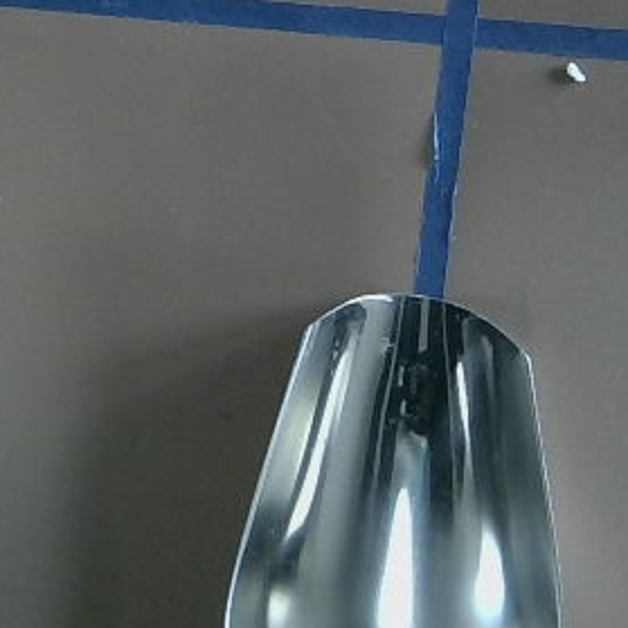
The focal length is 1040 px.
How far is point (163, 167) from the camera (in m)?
0.36
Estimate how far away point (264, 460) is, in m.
0.35
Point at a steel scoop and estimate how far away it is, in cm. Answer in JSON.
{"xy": [395, 581], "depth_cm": 30.8}
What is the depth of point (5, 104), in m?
0.37
